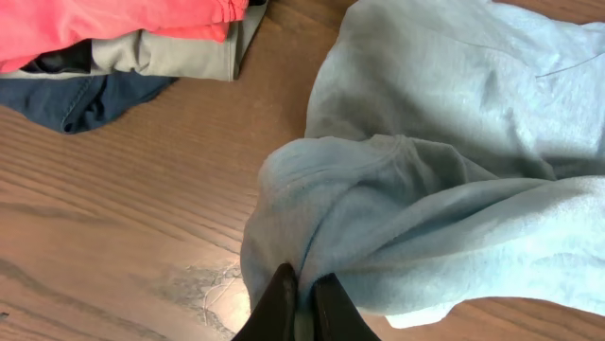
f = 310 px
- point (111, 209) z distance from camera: 238 millimetres
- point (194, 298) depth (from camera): 234 millimetres
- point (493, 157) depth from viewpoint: 234 millimetres
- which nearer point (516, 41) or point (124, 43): point (124, 43)
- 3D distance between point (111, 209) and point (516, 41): 341 millimetres
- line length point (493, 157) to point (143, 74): 265 millimetres
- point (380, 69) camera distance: 226 millimetres
